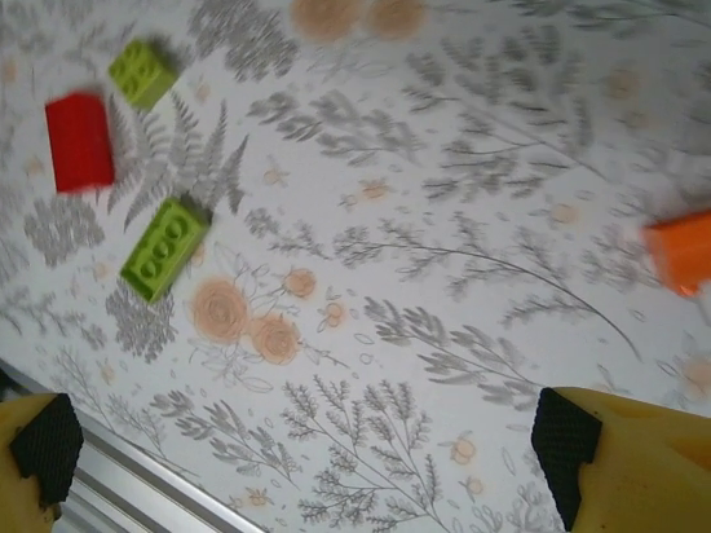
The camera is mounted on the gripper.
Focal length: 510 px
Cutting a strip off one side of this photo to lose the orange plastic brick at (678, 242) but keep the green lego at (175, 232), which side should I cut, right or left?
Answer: Right
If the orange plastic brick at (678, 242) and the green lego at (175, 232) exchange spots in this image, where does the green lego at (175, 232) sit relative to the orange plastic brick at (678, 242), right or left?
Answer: Right
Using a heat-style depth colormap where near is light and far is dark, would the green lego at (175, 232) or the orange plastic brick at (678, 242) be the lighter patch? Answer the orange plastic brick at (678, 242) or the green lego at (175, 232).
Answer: The orange plastic brick
